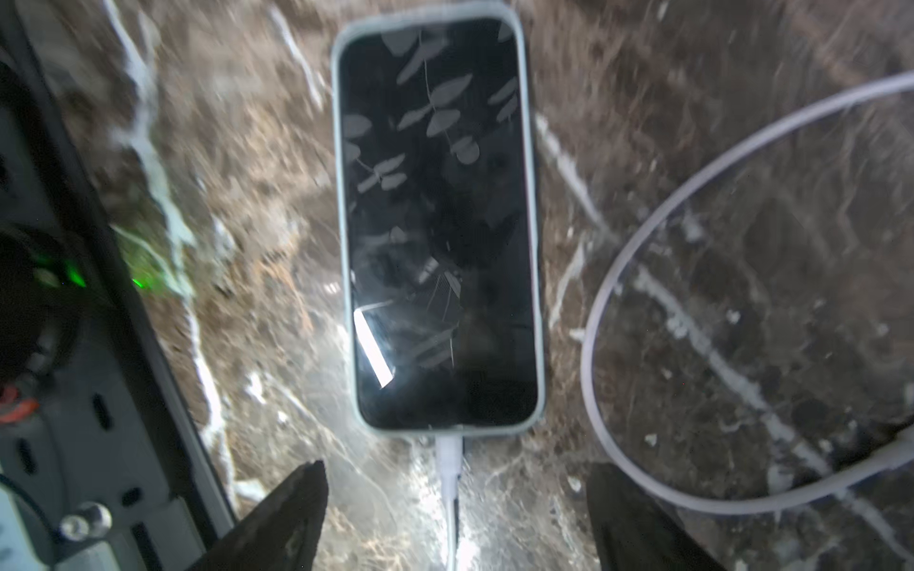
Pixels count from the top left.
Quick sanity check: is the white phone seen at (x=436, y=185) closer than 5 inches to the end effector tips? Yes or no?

Yes.

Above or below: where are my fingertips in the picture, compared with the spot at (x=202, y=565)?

Above.

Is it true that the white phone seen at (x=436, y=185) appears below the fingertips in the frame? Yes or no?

No.

